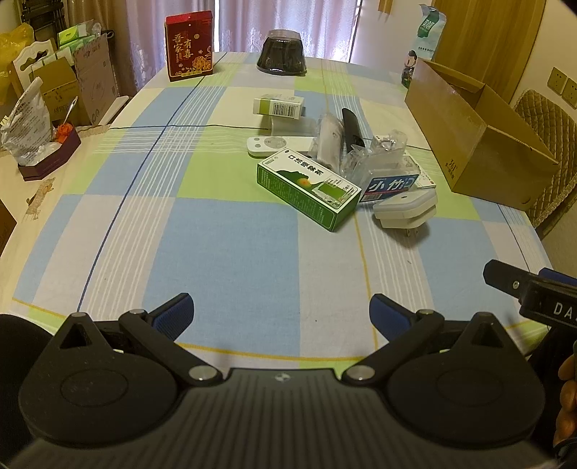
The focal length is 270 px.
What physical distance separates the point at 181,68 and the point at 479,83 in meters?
0.723

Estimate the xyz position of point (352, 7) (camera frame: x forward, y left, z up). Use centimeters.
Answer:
(108.2, -38.9, 124.5)

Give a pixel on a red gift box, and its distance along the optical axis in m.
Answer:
(189, 45), 0.468 m

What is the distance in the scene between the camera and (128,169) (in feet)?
1.092

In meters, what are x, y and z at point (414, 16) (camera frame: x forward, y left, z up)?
(0.623, -0.456, 0.737)

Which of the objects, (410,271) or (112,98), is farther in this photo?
(112,98)

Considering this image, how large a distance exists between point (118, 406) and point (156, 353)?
0.025m

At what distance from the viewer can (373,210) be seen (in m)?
0.297

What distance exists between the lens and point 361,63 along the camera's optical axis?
121.6cm

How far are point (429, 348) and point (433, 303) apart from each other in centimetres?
20.7

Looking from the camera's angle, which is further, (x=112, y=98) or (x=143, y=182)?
(x=112, y=98)

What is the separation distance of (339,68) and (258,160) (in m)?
0.511

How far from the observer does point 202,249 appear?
26.5 centimetres

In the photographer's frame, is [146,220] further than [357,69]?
No

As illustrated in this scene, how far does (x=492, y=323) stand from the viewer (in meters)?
0.070

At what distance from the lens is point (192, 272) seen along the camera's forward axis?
0.247 m

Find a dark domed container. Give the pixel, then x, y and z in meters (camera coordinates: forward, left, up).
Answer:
[281, 58], at (0.551, 0.002, 0.411)

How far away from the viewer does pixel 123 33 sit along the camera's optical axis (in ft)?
3.611

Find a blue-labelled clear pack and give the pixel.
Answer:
[391,184]

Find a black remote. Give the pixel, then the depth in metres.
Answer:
(352, 125), 0.409 metres

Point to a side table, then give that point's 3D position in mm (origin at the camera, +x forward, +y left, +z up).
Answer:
(67, 169), at (712, 763, 214)

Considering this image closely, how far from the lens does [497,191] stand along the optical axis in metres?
0.342

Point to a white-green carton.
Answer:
[280,107]
